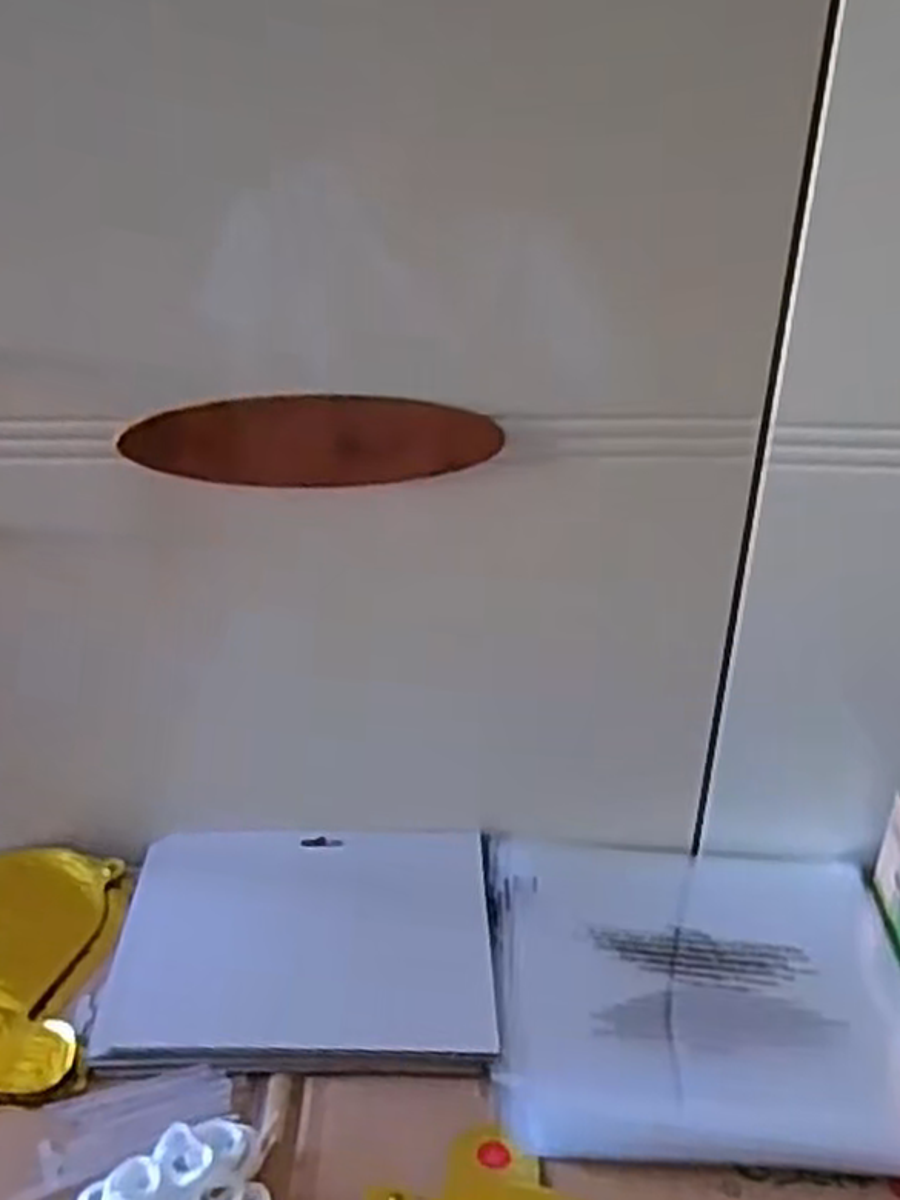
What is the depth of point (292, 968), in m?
0.604
